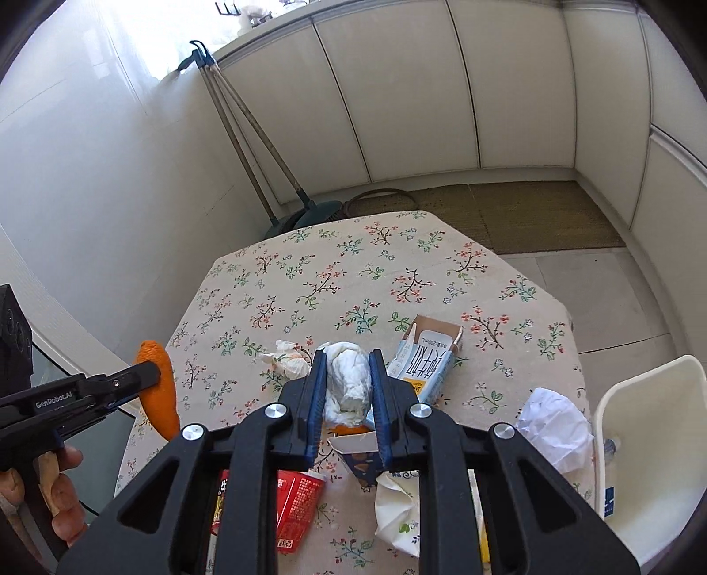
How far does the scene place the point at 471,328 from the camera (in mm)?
270

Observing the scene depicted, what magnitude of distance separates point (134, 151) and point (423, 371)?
2.485ft

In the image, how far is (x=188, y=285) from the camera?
25.00 inches

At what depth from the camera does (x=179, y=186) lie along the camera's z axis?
1.965 ft

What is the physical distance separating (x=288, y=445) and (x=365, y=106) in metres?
0.912

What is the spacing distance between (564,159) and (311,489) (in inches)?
45.42

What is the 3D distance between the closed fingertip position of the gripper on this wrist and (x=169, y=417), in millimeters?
142

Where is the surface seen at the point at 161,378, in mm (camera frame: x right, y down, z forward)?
(-138, 63, 159)

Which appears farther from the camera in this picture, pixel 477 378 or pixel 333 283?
pixel 333 283

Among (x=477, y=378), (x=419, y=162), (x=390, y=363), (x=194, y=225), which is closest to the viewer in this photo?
(x=477, y=378)

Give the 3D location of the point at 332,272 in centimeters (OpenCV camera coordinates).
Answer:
(-2.2, -2.8, 38.6)

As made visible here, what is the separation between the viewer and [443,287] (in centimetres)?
31.7

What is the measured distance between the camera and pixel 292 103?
0.733m

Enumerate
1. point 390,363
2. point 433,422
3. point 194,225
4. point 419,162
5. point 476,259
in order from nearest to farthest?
point 433,422 < point 390,363 < point 476,259 < point 194,225 < point 419,162

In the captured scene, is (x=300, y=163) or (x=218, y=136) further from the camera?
(x=300, y=163)

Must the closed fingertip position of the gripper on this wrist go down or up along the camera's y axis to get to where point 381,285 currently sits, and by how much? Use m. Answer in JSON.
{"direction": "up", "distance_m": 0.045}

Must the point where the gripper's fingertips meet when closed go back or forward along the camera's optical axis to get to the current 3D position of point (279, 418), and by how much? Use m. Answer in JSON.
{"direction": "back", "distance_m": 0.061}

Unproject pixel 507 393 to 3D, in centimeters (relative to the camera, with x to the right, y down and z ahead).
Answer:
(14.9, 9.5, 21.0)

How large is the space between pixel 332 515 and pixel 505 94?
104.0cm

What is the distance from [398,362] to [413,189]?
86.6cm

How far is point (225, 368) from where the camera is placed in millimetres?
339

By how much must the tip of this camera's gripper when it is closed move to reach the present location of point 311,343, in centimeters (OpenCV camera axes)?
(-4.6, 2.5, 19.6)

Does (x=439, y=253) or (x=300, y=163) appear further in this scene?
(x=300, y=163)

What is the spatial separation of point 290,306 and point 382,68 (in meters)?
0.754

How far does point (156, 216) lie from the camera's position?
53.8cm

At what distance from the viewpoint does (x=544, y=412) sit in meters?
0.143

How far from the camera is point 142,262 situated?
0.505 m
